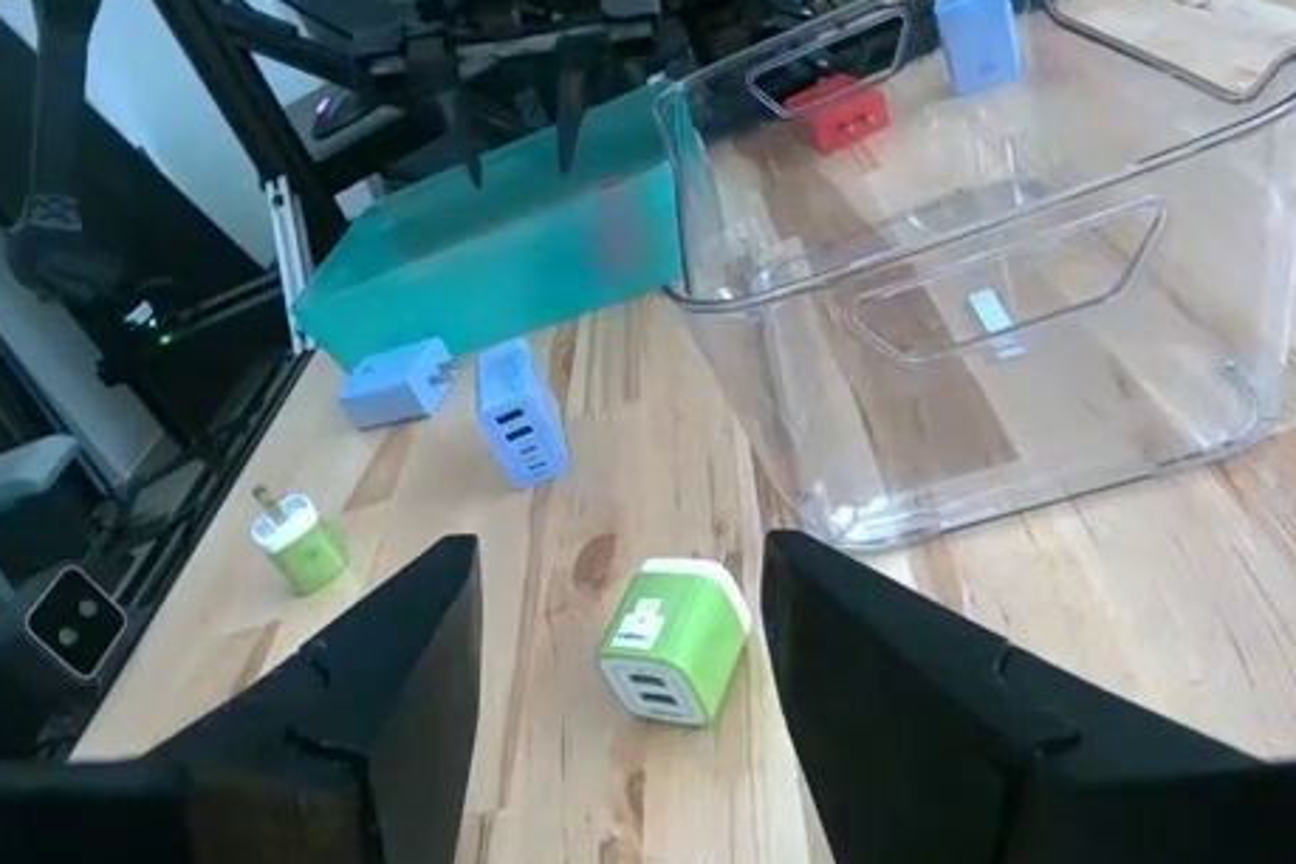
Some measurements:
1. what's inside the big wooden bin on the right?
the big bin on the right is clear plastic, not wooden.
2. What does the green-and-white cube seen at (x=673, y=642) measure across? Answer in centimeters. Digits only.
4.0
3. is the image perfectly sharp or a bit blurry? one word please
blurry
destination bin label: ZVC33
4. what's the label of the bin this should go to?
ZVC33
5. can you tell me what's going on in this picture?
a gripper with two black fingers is over a wooden table that has several colorful usb chargers, a clear plastic bin and a teal bin on it.
